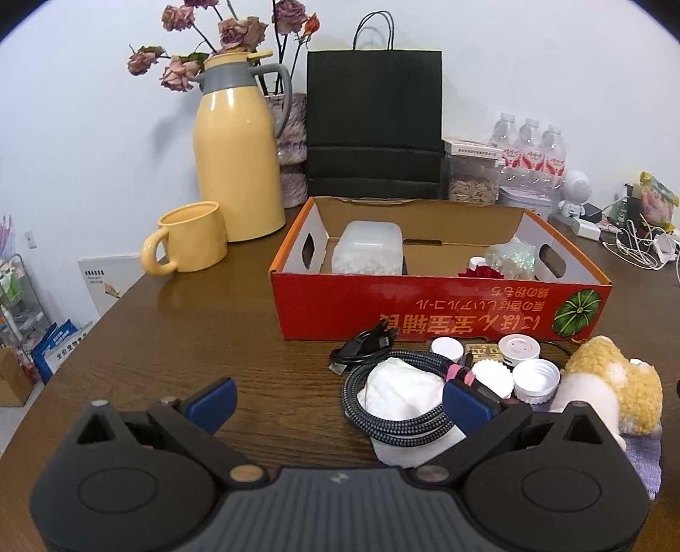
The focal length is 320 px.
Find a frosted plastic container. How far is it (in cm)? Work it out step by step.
Position in the image: (369, 248)
Endpoints: (335, 246), (402, 248)
Size in the image = √((402 − 335)² + (248 − 246)²) = 67 px
Actual size ≈ 6.4 cm
Distance = focal length × actual size / size in the image = 320 × 6.4 / 67 = 30.6 cm
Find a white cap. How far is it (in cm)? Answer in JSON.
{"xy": [536, 376], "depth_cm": 21.4}
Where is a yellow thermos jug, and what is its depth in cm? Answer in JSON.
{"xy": [237, 133], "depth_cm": 39.8}
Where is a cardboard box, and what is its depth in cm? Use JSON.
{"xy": [428, 303], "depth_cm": 25.3}
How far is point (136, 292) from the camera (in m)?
0.38
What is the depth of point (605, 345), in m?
0.18
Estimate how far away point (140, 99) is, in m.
0.59
